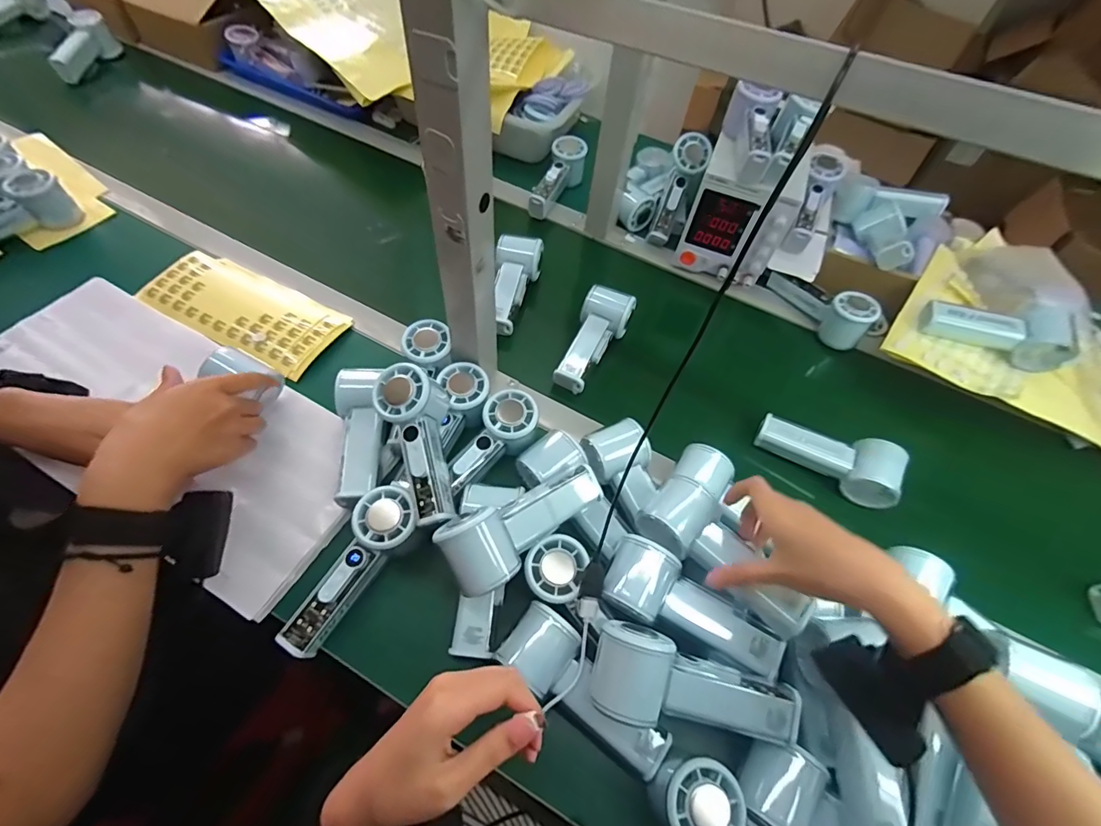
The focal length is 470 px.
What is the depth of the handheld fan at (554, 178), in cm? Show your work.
Endpoints: (578, 136), (540, 220)
Actual size ≈ 14.7 cm
Size in pixels = √((578 - 540)² + (220 - 136)²) = 92 px
Distance = focal length × actual size / size in pixels = 470 × 14.7 / 92 = 75.1 cm
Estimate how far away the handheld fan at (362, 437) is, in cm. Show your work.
Endpoints: (349, 369), (350, 507)
Actual size ≈ 14.5 cm
Size in pixels = √((350 - 349)² + (507 - 369)²) = 138 px
Distance = focal length × actual size / size in pixels = 470 × 14.5 / 138 = 49.4 cm
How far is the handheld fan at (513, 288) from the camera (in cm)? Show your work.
Endpoints: (521, 236), (509, 336)
Actual size ≈ 13.5 cm
Size in pixels = √((521 - 509)² + (336 - 236)²) = 101 px
Distance = focal length × actual size / size in pixels = 470 × 13.5 / 101 = 62.8 cm
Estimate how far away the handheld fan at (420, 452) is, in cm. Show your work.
Endpoints: (395, 364), (452, 517)
Actual size ≈ 15.6 cm
Size in pixels = √((452 - 395)² + (517 - 364)²) = 163 px
Distance = focal length × actual size / size in pixels = 470 × 15.6 / 163 = 45.0 cm
